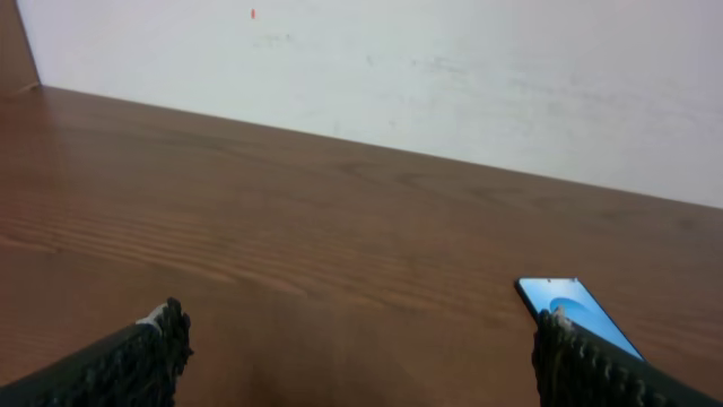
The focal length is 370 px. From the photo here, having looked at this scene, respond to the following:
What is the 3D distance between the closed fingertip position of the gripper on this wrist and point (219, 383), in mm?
194

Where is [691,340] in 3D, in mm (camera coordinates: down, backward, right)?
(131, -350, 315)

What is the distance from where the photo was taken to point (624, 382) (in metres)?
0.067

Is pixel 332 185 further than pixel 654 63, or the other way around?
pixel 654 63

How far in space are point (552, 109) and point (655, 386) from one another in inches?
23.60

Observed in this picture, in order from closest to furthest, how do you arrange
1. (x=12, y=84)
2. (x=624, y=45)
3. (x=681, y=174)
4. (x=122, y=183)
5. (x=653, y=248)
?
(x=122, y=183) < (x=653, y=248) < (x=624, y=45) < (x=12, y=84) < (x=681, y=174)

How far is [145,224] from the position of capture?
14.15 inches

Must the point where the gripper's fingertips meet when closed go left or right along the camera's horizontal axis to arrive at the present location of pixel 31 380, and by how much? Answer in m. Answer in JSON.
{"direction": "left", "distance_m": 0.055}

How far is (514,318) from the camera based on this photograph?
13.21 inches

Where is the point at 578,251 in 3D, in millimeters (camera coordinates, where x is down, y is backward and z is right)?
(58, -449, 264)

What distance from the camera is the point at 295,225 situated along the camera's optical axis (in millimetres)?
398

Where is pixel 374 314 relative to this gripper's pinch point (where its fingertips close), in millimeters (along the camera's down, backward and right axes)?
(60, -217, 9)

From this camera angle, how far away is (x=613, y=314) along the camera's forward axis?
0.362 meters

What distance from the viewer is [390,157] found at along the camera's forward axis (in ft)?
1.926

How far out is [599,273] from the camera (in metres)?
0.419

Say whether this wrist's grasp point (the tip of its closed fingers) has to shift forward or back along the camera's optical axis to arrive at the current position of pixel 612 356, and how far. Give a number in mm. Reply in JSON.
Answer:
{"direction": "back", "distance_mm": 24}

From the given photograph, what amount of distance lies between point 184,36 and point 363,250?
435mm

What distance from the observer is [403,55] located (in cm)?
54.6

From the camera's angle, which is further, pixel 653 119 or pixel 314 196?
pixel 653 119

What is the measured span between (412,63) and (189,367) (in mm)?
483

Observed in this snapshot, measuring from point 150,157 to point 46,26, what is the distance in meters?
0.307

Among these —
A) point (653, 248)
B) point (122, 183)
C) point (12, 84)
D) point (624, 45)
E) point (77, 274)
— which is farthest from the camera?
point (12, 84)

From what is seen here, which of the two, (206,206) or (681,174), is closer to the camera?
(206,206)

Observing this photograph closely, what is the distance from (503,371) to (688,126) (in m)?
0.565

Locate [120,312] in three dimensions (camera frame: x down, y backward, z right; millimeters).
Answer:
(81, -273, -183)

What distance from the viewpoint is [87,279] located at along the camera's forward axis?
292mm

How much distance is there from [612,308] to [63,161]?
63.2 centimetres
